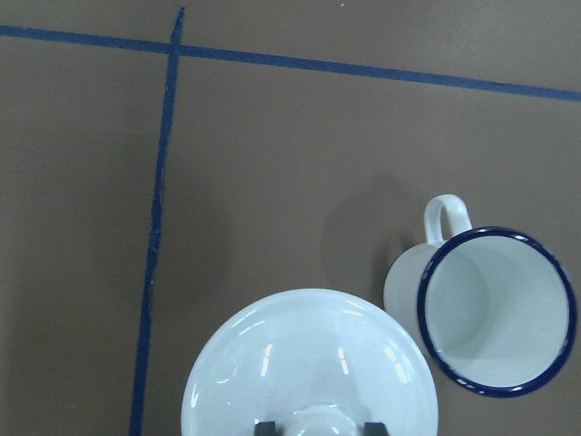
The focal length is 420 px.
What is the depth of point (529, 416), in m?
0.369
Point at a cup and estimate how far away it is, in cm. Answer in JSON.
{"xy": [483, 299], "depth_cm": 33.4}
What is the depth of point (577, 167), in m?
0.392
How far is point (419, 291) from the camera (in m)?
0.267
